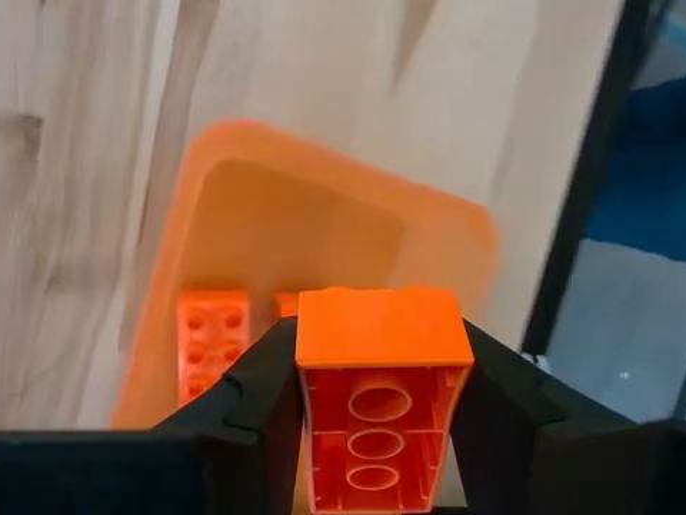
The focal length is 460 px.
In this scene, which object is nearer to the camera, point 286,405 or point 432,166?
point 286,405

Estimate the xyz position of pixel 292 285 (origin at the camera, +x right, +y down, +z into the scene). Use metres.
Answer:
(-0.027, 0.015, 0.243)

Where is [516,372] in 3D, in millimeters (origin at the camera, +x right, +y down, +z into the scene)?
(29, 19, 78)

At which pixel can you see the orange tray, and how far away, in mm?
(299, 215), 236 mm

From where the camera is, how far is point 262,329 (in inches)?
9.48

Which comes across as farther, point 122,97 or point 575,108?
point 575,108

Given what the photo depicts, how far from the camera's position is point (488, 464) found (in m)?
0.07

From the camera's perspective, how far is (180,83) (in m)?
0.21

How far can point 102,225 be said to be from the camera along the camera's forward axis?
209 mm

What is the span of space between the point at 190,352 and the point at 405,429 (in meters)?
0.15

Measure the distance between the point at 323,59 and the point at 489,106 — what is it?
97 mm

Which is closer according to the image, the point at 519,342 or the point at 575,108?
the point at 575,108

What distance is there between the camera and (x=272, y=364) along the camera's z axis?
7.9cm

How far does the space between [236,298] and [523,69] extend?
0.20m

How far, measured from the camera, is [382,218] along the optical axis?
9.85 inches

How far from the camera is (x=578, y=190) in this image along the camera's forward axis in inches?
11.21

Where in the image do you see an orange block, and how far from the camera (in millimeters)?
(379, 389), 89 millimeters

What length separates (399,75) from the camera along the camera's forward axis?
0.24m
